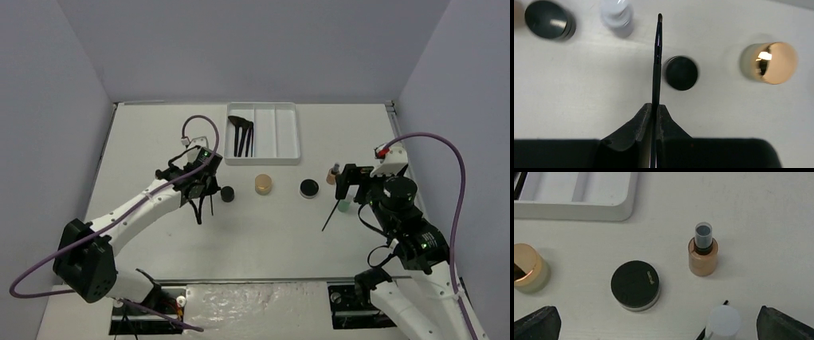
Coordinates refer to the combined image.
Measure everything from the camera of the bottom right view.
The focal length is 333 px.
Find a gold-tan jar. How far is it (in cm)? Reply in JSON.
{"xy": [522, 267], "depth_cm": 42.8}
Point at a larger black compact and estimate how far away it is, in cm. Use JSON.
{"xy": [634, 285], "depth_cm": 42.2}
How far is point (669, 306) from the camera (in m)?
0.43
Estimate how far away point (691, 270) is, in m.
0.45
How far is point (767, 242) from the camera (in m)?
0.45
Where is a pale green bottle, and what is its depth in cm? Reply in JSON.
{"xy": [720, 331], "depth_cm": 29.7}
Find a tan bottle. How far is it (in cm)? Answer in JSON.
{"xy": [703, 252], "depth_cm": 39.0}
